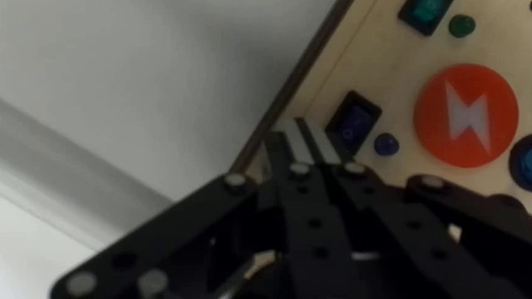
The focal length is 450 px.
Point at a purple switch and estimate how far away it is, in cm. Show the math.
Pixel: (353, 123)
Edge pixels: (335, 113), (368, 133)
Apparent size = √((368 − 335)² + (133 − 113)²) = 39 px
Physical size ≈ 1.5 cm
Depth = focal length × physical size ÷ apparent size = 450 × 1.5 ÷ 39 = 17.3 cm
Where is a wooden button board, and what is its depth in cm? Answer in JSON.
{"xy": [522, 51], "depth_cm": 17.3}
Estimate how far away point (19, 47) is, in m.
0.193
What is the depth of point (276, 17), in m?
0.198
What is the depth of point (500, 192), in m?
0.174
